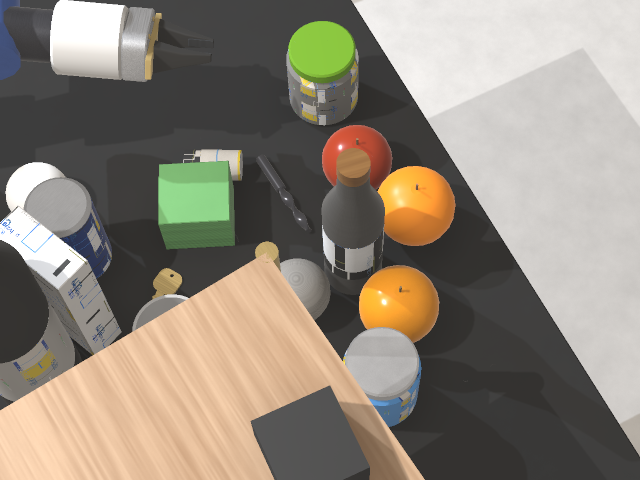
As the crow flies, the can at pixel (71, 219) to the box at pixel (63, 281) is 11.0 centimeters.
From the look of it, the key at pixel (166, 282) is 128.8 centimeters from the camera.
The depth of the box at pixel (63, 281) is 109.5 centimeters.
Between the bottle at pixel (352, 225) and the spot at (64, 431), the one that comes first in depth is the spot at (64, 431).
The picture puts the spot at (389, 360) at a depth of 114.6 centimeters.
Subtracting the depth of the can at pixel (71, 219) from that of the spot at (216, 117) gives 18.5 centimeters.
